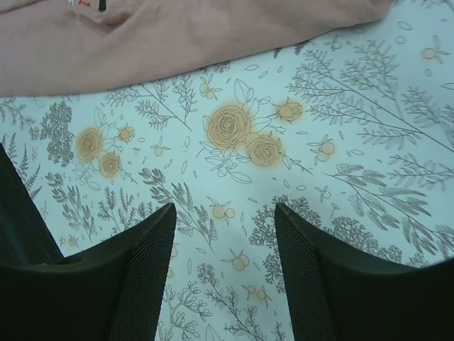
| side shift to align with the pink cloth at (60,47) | left: 0.212 meters |
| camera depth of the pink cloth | 0.350 meters |
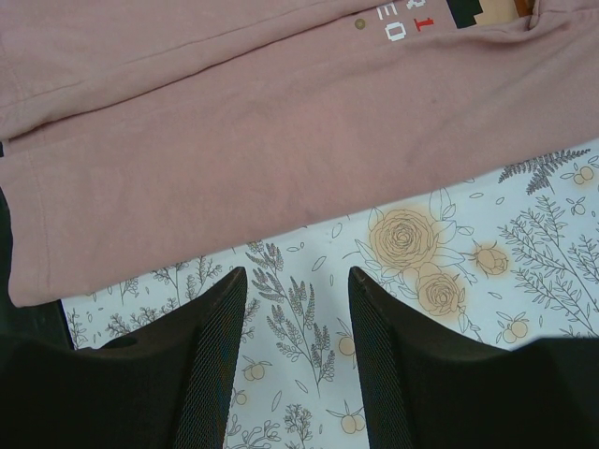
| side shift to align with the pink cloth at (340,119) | right: 0.028 meters |
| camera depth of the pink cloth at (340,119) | 0.248 meters |
